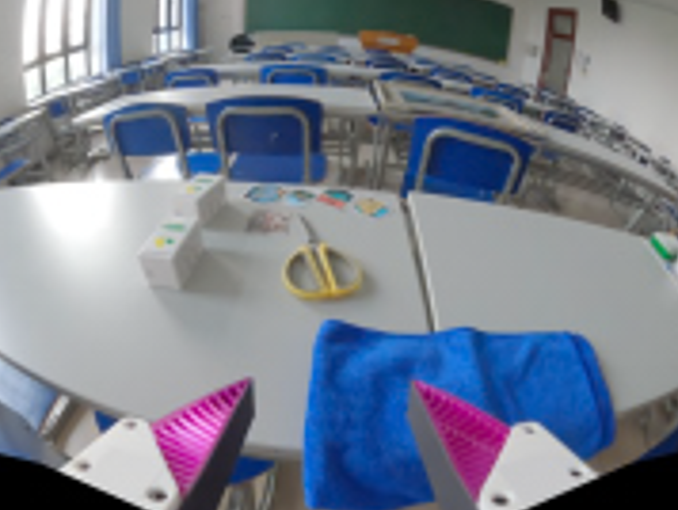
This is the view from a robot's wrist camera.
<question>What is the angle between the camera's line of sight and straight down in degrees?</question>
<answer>about 52 degrees</answer>
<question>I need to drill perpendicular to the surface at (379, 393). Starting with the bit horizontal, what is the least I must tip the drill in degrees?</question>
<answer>about 82 degrees</answer>
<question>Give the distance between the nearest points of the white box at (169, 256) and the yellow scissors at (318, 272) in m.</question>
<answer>about 0.096 metres</answer>
